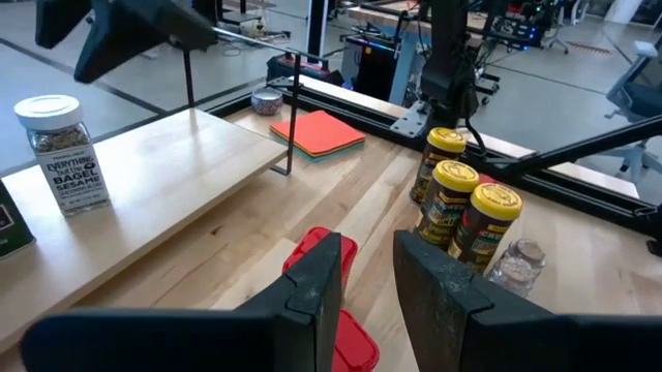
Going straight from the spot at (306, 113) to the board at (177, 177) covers 14 inches.
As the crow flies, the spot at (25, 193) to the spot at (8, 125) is 93 inches.
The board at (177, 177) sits 16 inches from the camera.
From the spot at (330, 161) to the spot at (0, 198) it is 16 inches.
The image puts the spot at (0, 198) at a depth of 10 inches.
